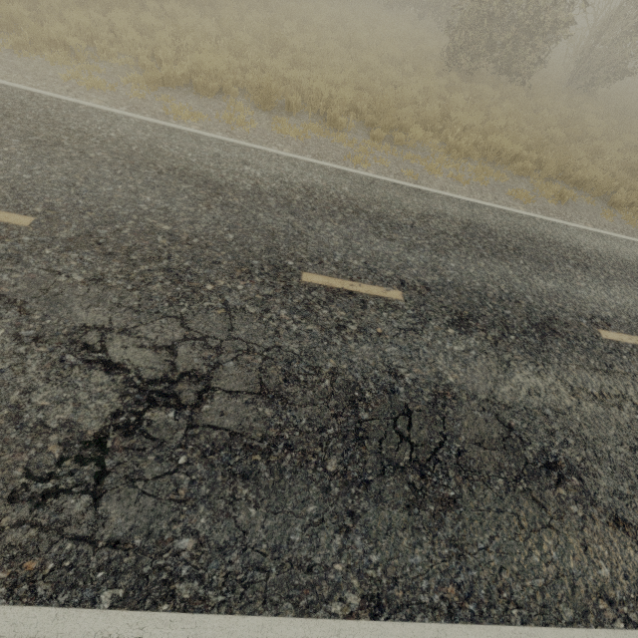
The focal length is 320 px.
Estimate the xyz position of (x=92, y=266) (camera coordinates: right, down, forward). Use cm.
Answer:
(-273, -63, 384)

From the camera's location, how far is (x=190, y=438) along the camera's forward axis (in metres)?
3.01

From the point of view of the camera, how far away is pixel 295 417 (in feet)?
10.9

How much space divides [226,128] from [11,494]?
7.35 m

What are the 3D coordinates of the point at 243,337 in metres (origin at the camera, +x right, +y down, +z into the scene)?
(-0.88, 0.22, 3.73)

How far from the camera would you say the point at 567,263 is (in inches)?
253

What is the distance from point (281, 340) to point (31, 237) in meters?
3.31

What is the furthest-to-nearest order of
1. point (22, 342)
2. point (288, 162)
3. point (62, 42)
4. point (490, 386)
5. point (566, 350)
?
1. point (62, 42)
2. point (288, 162)
3. point (566, 350)
4. point (490, 386)
5. point (22, 342)

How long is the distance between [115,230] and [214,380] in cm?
259

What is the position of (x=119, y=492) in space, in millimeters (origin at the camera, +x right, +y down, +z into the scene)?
(-1667, 1451, 2660)

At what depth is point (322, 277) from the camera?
4.59 m

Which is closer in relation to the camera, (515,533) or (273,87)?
(515,533)

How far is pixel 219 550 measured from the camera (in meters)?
2.60

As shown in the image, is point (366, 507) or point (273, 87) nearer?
point (366, 507)

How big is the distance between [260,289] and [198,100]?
20.9ft

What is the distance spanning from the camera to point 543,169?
9555mm

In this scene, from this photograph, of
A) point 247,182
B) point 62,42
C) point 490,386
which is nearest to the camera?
point 490,386

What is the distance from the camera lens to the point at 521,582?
295cm

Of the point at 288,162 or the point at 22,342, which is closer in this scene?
the point at 22,342

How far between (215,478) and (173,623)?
967mm

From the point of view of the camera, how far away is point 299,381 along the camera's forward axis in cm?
357

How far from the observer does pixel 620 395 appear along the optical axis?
178 inches

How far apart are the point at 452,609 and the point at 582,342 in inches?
170
